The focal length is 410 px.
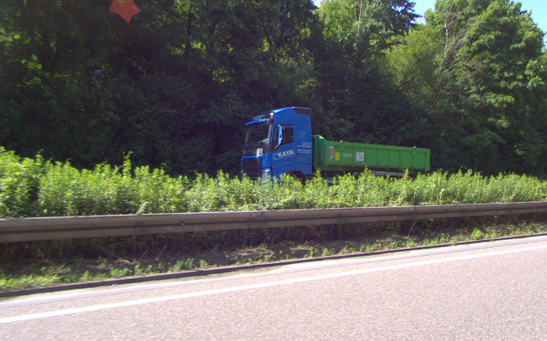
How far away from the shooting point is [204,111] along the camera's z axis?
81.6 ft

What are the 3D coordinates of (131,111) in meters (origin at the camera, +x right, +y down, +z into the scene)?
(-7.93, -3.19, 22.90)

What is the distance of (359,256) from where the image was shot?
7.51 meters

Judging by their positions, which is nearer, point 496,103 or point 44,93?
point 44,93

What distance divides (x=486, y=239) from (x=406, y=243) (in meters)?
2.50

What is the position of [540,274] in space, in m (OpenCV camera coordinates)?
(4.12, 1.55, 6.35)

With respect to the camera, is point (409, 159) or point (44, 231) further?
point (409, 159)

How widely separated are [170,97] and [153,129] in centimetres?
298

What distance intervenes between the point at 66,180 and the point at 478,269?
6.71 m

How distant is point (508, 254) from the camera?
25.7 feet

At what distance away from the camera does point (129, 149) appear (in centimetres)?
2497

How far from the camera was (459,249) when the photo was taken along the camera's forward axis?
8.28 m

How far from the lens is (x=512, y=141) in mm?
41365

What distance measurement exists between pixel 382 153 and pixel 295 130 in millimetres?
4206

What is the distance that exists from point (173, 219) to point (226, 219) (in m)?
0.96

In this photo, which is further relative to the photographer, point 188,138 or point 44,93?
point 188,138

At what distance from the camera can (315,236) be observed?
8.33 metres

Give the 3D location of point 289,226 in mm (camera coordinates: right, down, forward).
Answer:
(313, 1088, 8226)

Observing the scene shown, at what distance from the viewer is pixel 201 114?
79.0ft

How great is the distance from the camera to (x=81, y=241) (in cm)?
625

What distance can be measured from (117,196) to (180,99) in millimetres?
18830

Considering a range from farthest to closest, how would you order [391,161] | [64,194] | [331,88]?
[331,88] → [391,161] → [64,194]

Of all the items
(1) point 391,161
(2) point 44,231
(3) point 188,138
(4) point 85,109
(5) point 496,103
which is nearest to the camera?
(2) point 44,231
